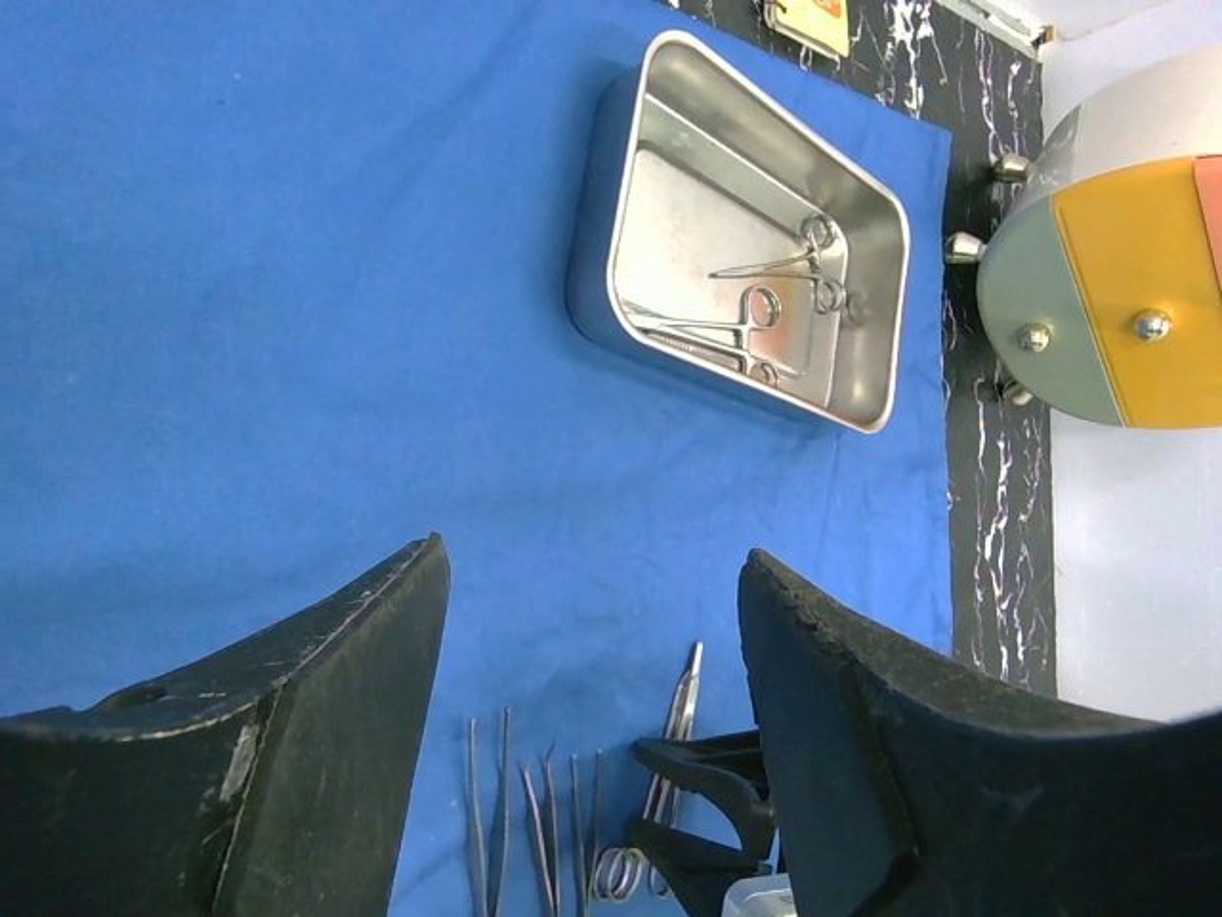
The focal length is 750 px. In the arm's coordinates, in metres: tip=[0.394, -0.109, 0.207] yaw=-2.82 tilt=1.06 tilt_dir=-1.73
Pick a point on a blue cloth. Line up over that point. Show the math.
Blue cloth: pixel (291, 344)
Where the gripper would land: (293, 514)
Offset right in the picture ≈ -0.001 m
Offset up in the picture ≈ 0.067 m
Picture right, in the arm's axes = (cos(yaw), sin(yaw)) = (cos(-2.82), sin(-2.82)) = (-0.949, -0.316)
Picture up, in the arm's axes = (-sin(yaw), cos(yaw)) = (0.316, -0.949)
Move = offset right × picture right + offset up × picture up = -0.001 × (-0.949, -0.316) + 0.067 × (0.316, -0.949) = (0.022, -0.063) m
Target = tip + move = (0.394, -0.109) + (0.022, -0.063) = (0.416, -0.172) m
Distance to move = √(0.022² + (-0.063)²) = 0.067 m
Already lined up (within 0.02 m)? 0.067 ≥ 0.02, so no
